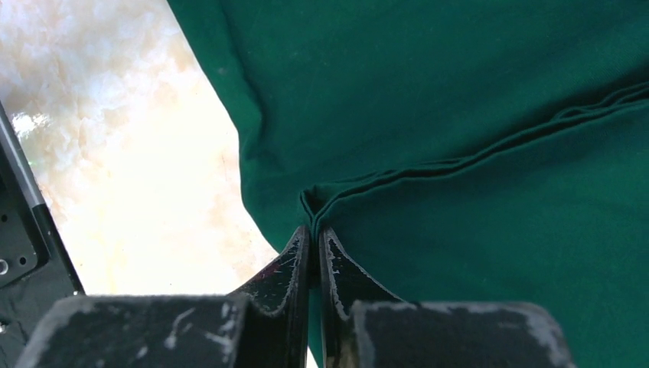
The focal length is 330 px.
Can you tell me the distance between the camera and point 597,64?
6.17 inches

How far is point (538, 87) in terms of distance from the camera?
0.547 ft

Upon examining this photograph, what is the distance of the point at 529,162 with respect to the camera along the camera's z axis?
18.2 centimetres

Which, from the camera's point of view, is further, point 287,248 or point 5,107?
point 5,107

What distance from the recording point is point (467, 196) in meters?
0.191

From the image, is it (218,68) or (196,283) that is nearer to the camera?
(218,68)

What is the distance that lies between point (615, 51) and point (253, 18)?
213mm

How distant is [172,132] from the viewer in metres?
0.258

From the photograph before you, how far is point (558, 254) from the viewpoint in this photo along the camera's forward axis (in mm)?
190

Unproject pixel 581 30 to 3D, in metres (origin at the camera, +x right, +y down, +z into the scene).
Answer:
(0.135, -0.082, 0.172)

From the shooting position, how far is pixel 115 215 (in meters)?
0.269

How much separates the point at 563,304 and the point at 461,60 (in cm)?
15.4

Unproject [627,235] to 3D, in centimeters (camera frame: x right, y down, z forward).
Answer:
(16.8, 2.7, 18.1)

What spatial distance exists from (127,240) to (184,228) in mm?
54

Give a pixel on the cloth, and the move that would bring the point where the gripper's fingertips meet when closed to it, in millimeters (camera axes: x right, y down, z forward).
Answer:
(321,203), offset (2, -11, 33)

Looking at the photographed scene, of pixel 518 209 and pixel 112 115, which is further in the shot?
pixel 112 115

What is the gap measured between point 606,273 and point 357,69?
19.0 cm

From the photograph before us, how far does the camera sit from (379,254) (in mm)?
196
